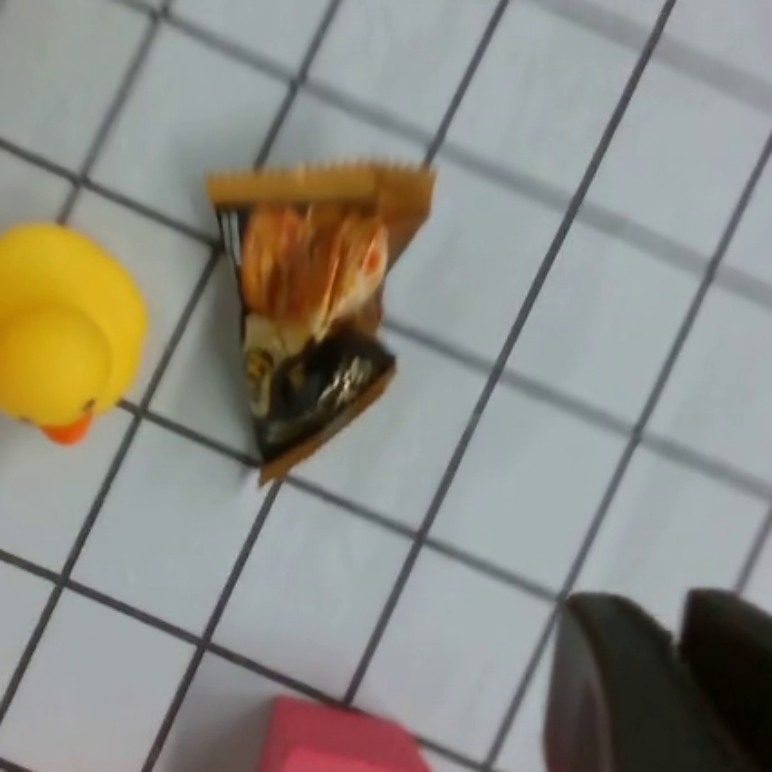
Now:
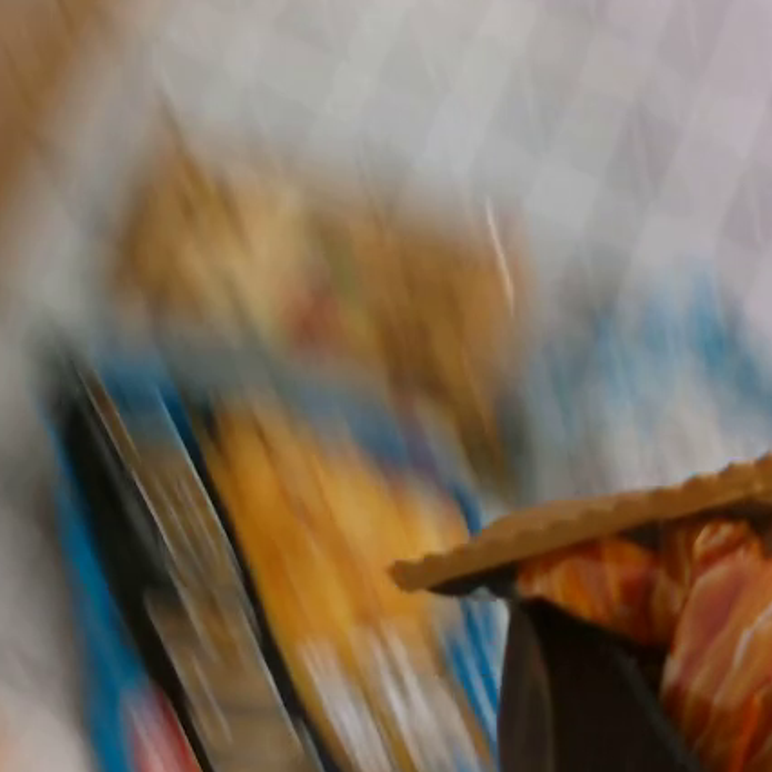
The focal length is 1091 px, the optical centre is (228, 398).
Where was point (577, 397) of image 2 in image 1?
out of view
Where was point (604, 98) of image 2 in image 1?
out of view
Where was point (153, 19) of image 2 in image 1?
out of view
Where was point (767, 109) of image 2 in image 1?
out of view
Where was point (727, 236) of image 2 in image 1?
out of view
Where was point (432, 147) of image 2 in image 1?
out of view
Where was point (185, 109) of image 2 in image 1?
out of view
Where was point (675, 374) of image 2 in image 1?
out of view
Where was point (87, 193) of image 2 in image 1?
out of view
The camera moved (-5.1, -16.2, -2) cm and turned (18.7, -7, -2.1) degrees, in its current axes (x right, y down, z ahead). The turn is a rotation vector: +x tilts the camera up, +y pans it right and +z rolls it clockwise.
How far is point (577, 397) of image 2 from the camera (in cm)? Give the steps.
Match in image 1: out of view, so can't triangulate
Estimated depth ≈ 38.1 cm
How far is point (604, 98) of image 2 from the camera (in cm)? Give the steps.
Match in image 1: out of view, so can't triangulate
Estimated depth ≈ 41.3 cm
